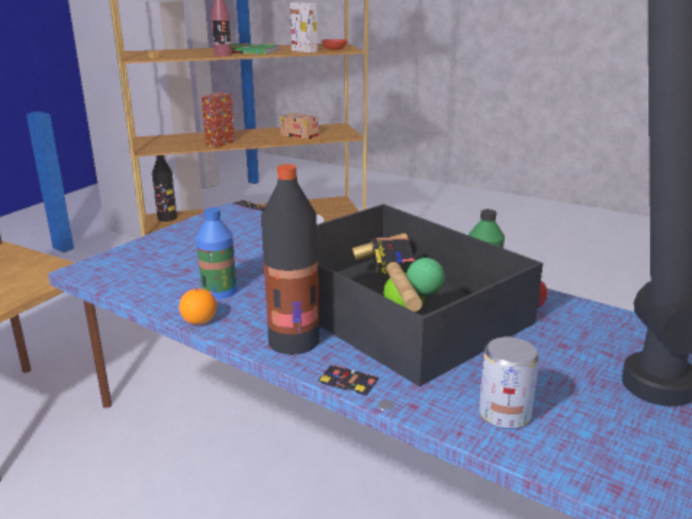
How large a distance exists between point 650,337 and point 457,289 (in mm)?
413

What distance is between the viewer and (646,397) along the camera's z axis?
101.4cm

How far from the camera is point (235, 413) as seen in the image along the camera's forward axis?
2055 mm

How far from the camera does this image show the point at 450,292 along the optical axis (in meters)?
1.339

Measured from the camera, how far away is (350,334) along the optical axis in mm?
1158

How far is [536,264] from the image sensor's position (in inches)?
46.34

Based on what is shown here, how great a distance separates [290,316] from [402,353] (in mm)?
190

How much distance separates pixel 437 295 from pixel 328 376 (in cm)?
34.1

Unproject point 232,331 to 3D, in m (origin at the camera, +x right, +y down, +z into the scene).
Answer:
(-0.201, 0.128, 1.210)

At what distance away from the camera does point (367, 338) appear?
1.124 meters

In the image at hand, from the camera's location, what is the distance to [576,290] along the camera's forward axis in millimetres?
2789

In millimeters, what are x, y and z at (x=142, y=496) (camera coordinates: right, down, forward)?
(-520, 607, 1745)

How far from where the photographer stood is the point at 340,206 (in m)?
2.778

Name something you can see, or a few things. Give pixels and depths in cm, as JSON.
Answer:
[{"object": "card", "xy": [348, 380], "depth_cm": 107.0}, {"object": "bottle", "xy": [290, 266], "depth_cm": 107.2}, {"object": "can", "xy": [508, 382], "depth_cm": 92.7}, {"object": "ball", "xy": [425, 276], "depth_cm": 116.2}]

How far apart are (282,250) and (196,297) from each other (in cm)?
23.2
